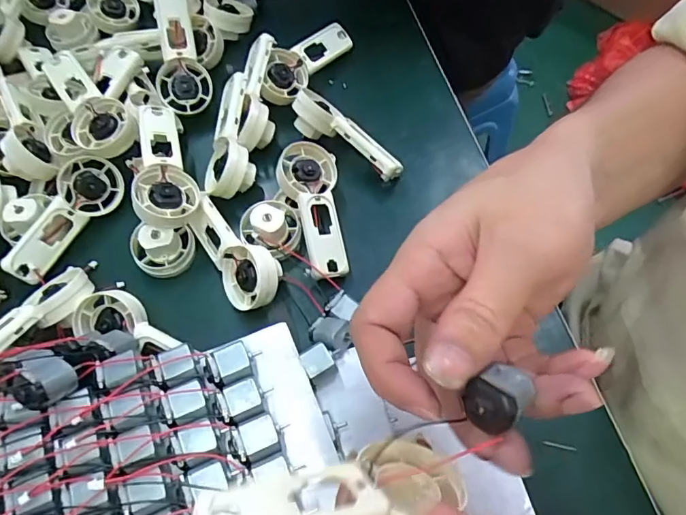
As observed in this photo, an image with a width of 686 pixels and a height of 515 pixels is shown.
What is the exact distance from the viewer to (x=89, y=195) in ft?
1.084

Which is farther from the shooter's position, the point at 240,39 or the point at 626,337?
the point at 240,39

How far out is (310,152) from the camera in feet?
1.101

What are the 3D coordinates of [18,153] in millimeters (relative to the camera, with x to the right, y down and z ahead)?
(-216, -69, 324)

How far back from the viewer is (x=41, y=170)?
1.092 feet

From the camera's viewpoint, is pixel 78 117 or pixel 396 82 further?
pixel 396 82

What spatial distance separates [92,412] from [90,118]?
0.203m

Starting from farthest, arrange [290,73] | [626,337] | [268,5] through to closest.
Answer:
[268,5] > [290,73] > [626,337]

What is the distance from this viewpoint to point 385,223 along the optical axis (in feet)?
1.125

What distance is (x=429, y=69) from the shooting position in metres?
0.404

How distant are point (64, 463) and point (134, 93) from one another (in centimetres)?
25.6

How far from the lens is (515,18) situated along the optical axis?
62.0 cm

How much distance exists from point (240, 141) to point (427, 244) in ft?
0.638

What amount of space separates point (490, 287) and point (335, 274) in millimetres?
145

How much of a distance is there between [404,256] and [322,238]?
124 millimetres

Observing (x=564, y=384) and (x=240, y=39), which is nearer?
(x=564, y=384)

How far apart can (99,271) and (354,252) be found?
17.2 centimetres

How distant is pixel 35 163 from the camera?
329mm

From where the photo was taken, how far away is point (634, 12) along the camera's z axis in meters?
1.342

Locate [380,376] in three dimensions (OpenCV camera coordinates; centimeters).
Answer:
(1.3, 4.3, 17.5)

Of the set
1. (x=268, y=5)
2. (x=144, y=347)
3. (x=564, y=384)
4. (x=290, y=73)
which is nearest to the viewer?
(x=564, y=384)

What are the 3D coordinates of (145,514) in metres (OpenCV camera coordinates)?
(-0.087, 0.114, 0.215)

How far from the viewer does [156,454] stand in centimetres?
22.9
